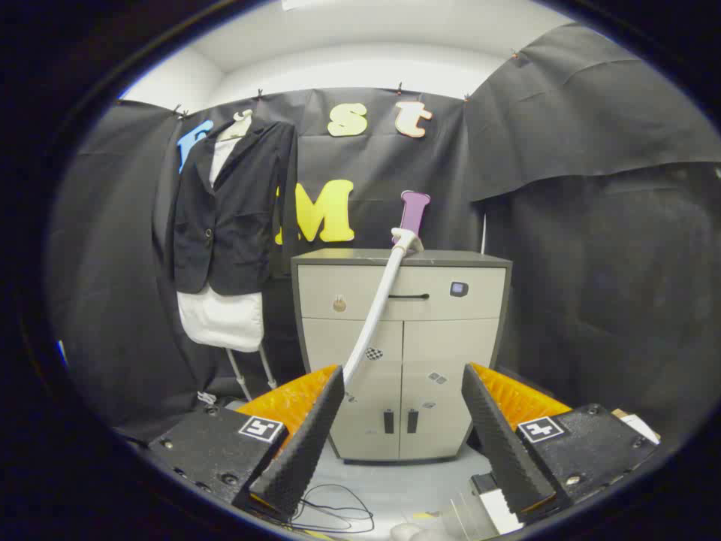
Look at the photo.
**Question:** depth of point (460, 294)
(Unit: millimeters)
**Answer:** 566

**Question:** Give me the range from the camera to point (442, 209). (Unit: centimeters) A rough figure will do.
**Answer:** 121

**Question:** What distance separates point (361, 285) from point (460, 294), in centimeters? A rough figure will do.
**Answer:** 25

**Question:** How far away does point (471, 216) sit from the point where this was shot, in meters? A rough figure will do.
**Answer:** 1.16

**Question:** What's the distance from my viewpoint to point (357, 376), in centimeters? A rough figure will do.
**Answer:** 63

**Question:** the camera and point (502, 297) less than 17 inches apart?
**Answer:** No

